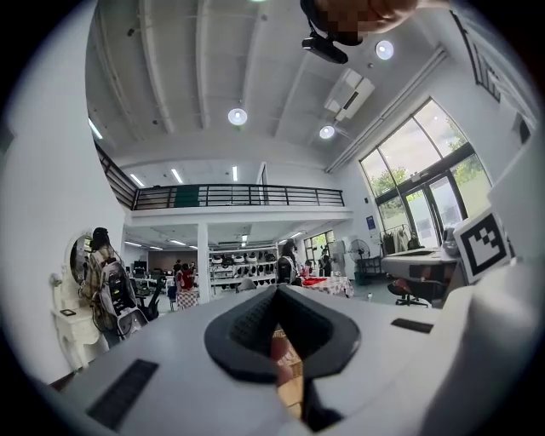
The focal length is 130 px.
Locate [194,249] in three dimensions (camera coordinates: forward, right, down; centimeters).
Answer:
(679.5, -467.9, 188.2)

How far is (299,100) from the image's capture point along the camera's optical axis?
334.7 centimetres

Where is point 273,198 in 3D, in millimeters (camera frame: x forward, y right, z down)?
(4386, 1, -669)

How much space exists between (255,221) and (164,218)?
2.661 m

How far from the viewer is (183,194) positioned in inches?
139.74

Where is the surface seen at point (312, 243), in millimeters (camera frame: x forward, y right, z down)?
(7637, 2354, 1535)

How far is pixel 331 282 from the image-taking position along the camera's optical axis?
1.883 meters

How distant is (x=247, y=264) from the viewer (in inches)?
133.87

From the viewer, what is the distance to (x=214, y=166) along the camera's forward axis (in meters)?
5.405

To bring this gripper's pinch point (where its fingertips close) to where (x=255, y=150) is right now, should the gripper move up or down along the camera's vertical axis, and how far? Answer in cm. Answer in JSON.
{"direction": "up", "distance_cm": 268.1}

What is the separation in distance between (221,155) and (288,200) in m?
2.932

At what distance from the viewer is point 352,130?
152.66 inches

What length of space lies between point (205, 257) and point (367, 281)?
17.022 ft

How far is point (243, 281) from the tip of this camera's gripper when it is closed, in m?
3.482

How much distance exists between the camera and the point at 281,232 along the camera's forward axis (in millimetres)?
5991

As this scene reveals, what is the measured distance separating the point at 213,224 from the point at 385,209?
5.734 m

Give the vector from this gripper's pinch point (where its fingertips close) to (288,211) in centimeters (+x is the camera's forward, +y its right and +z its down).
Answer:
(388.6, 44.6, -26.0)

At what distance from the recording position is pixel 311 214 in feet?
13.916

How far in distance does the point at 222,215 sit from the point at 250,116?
3.654 metres

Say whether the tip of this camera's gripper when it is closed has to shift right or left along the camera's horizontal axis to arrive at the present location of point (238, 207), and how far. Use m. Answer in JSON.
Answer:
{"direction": "left", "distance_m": 1.033}

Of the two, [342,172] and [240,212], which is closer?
[240,212]

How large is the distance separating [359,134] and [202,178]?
721.6 centimetres

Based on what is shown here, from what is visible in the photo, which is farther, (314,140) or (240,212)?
(314,140)

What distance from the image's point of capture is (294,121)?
410.2 centimetres

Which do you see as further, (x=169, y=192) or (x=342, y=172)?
(x=342, y=172)
